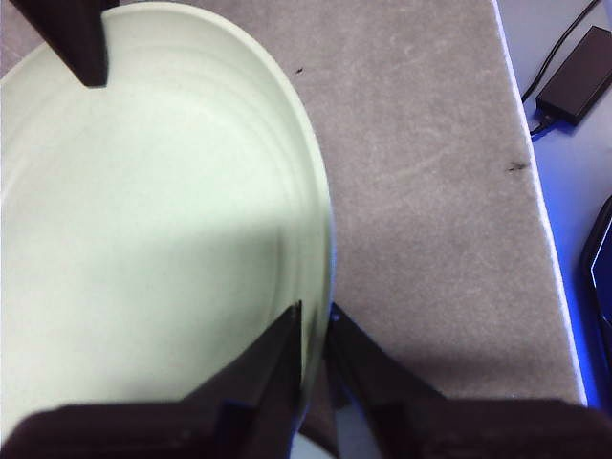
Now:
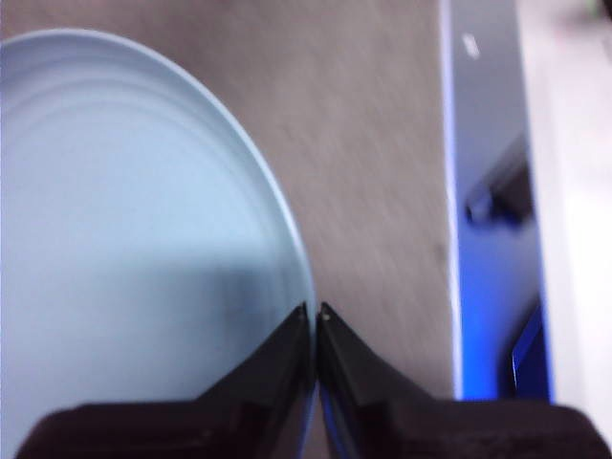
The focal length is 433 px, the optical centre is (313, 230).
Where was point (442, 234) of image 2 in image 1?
[514, 143]
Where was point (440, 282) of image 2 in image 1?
[522, 203]
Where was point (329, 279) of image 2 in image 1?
[380, 226]
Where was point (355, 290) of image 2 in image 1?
[414, 232]
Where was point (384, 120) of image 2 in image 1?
[414, 19]
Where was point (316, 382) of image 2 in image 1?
on the gripper
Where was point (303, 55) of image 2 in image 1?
out of view
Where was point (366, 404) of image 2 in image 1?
on the gripper
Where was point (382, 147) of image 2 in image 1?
[417, 53]
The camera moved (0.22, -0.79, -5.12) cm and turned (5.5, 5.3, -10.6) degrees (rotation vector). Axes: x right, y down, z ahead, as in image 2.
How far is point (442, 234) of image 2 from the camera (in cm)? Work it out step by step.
Match in image 1: (514, 143)
Lens distortion: small
Without the rotation = (514, 143) rotated by (-5.5, -5.3, 10.6) degrees = (474, 221)
Disparity in x = 474 − 442 = 32 px
Pixels from centre = 474 − 313 = 161 px
Depth = (focal length × move right − pixels from centre × move ahead) ÷ disparity = (433 × 0.22 − 161 × (-5.12)) ÷ 32 = (95.26 − (-824.32)) ÷ 32 = 919.58 ÷ 32 = 28.7 cm
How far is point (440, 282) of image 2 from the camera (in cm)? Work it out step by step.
Match in image 1: (522, 203)
Lens distortion: small
Without the rotation = (522, 203) rotated by (-5.5, -5.3, 10.6) degrees = (473, 279)
Disparity in x = 473 − 440 = 33 px
Pixels from centre = 473 − 313 = 160 px
Depth = (focal length × move right − pixels from centre × move ahead) ÷ disparity = (433 × 0.22 − 160 × (-5.12)) ÷ 33 = (95.26 − (-819.2)) ÷ 33 = 914.46 ÷ 33 = 27.7 cm
